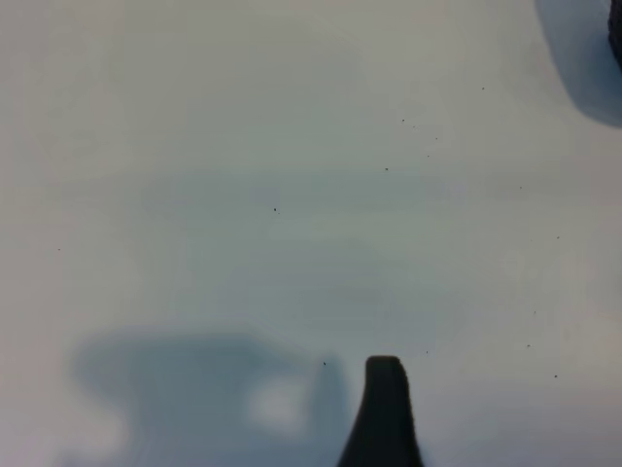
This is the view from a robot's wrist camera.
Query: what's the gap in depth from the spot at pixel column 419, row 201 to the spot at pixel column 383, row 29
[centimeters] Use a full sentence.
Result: The depth gap between the spot at pixel column 419, row 201 and the farther spot at pixel column 383, row 29 is 5.8 centimeters.
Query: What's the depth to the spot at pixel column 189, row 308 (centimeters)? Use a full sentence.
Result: The z-distance from the camera to the spot at pixel column 189, row 308 is 31.3 centimeters.
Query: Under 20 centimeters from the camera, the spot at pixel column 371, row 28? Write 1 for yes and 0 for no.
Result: 0
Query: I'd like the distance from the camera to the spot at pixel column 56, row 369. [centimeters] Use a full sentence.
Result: Looking through the camera, the spot at pixel column 56, row 369 is about 30.4 centimeters away.
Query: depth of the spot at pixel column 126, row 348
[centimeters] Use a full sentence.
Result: The spot at pixel column 126, row 348 appears at a camera distance of 30.8 centimeters.
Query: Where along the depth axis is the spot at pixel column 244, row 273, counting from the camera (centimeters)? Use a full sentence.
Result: The spot at pixel column 244, row 273 sits 32.1 centimeters from the camera.
